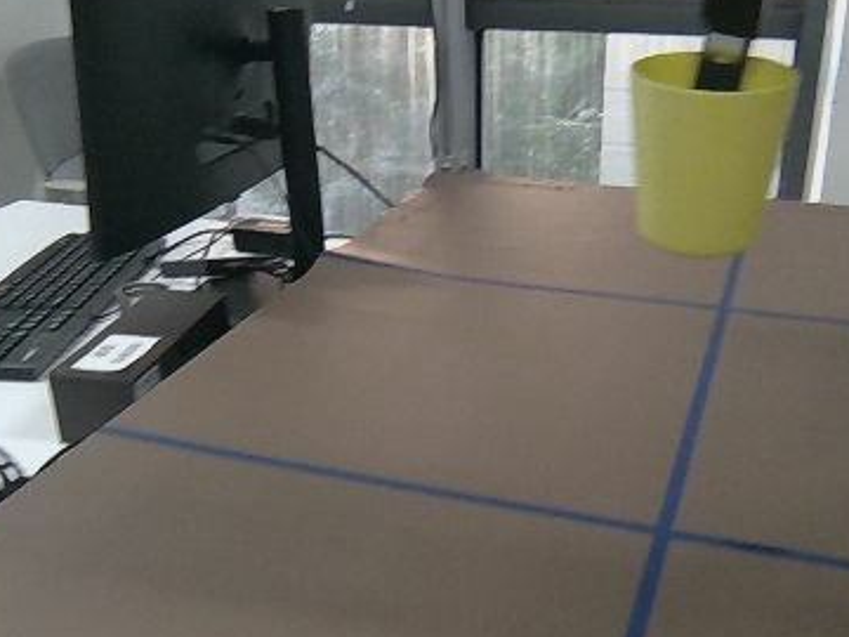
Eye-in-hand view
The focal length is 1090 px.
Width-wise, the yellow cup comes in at 0.067 metres.
